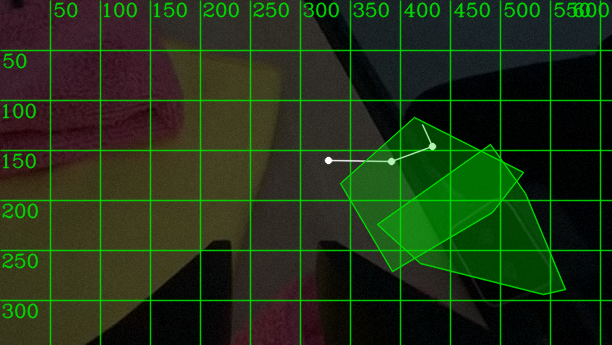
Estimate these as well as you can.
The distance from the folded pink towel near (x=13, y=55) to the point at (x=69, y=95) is 4.6cm.
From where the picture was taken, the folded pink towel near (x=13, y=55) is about 23.0cm away.
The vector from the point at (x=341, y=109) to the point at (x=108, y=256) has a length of 16.3cm.
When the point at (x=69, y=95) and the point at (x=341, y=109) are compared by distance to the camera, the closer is the point at (x=69, y=95).
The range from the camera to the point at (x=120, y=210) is 22.5cm.
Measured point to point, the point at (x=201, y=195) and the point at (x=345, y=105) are 11.2cm apart.
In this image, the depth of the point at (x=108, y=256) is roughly 21.2cm.
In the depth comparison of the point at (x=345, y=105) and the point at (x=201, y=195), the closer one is the point at (x=201, y=195).
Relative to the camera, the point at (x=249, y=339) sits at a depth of 19.4cm.
